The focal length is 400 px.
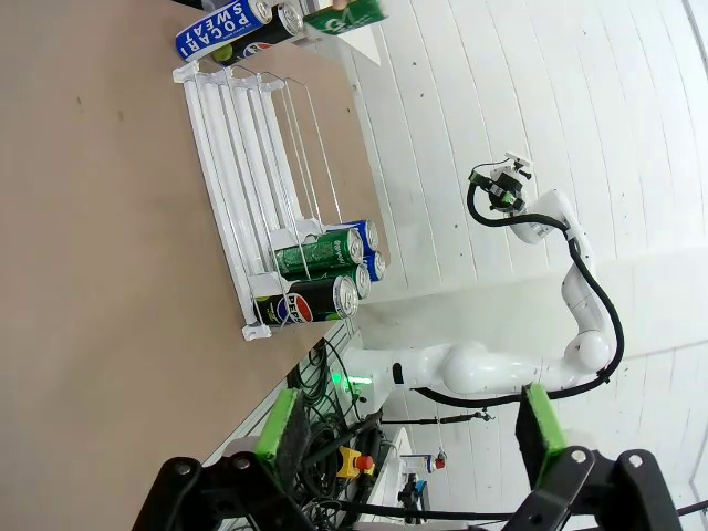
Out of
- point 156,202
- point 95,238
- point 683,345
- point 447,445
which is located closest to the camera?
point 95,238

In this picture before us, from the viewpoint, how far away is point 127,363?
350 mm

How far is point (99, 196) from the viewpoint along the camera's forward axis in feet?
1.12

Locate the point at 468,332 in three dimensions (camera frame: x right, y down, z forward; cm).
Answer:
(64.2, 34.5, 212.6)

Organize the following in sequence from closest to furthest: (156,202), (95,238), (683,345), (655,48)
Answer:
(95,238), (156,202), (655,48), (683,345)

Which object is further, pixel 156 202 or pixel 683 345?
pixel 683 345

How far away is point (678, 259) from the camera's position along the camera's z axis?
1589 millimetres

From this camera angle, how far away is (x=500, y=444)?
2.16m

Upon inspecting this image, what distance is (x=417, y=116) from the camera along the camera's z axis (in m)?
1.91

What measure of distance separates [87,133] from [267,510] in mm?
399

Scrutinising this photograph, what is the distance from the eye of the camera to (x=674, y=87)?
4.535 ft

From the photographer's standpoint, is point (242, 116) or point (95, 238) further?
point (242, 116)

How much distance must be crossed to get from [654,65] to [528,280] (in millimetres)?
1345

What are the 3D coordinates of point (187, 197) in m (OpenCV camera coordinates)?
(-0.201, -0.089, 0.459)

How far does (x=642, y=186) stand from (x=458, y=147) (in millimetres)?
972

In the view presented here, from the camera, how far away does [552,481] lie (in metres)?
0.08

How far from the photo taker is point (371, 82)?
76.32 inches

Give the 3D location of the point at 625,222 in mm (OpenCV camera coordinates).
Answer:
(1367, -234, 1668)

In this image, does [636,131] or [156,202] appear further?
[636,131]

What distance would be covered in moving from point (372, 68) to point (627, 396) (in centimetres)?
234.5

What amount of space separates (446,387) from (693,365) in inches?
73.63

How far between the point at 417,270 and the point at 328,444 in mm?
1384

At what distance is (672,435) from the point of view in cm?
180.4
